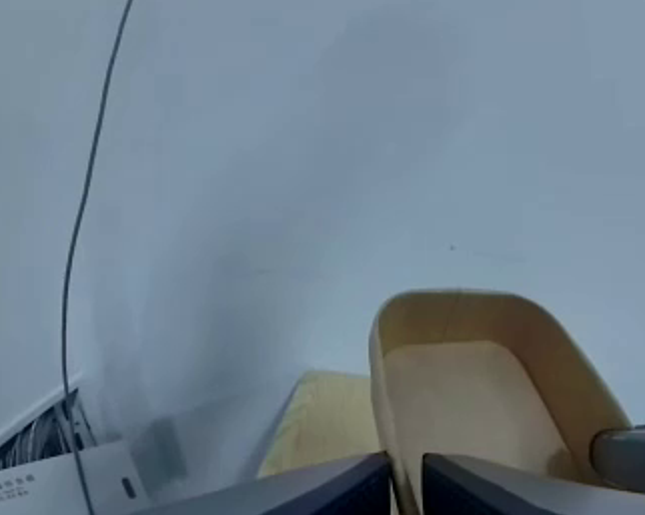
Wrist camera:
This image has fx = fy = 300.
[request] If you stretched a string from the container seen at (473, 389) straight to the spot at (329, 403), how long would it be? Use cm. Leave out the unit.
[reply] 31.6
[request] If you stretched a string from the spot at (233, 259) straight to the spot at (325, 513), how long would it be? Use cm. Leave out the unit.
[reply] 46.9
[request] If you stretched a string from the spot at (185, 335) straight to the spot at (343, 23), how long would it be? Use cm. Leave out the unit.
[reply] 57.7
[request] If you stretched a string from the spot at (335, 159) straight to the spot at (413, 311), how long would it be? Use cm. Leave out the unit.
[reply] 34.6
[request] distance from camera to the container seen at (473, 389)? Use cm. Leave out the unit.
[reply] 14.0
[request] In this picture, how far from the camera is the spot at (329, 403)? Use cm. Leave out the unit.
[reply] 41.4
